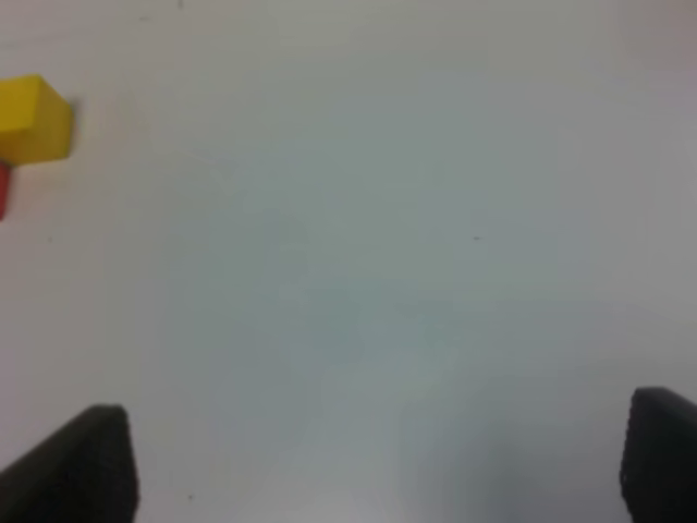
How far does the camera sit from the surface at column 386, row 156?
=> The surface at column 386, row 156 sits about 36.4cm away.
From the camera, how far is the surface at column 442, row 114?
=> It's roughly 36.7cm from the lens.
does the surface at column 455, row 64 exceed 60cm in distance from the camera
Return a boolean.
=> False
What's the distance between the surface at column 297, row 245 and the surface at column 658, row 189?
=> I get 18.5cm.
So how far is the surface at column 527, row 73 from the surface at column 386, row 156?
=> About 9.0cm apart.
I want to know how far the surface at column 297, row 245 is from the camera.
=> Its depth is about 35.3cm.
